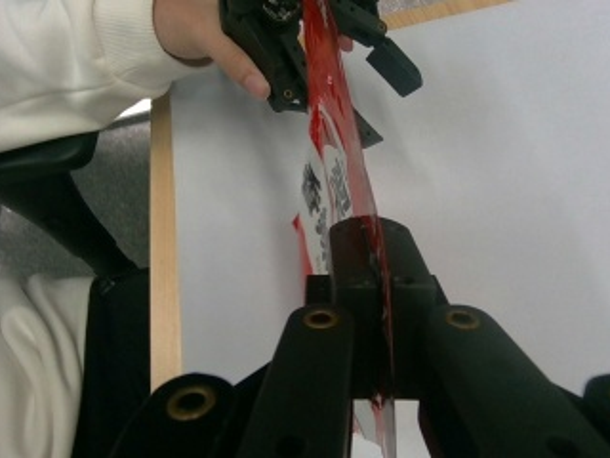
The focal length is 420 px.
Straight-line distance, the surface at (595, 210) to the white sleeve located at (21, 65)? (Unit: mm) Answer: About 435 millimeters.
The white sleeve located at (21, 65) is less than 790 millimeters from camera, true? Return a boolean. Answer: True
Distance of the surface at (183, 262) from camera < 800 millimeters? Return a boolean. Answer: True
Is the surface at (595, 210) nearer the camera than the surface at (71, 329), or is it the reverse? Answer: Looks like the surface at (595, 210).
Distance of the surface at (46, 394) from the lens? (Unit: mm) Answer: 371 millimeters.
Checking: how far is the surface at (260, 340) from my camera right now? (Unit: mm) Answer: Estimated at 289 millimeters.
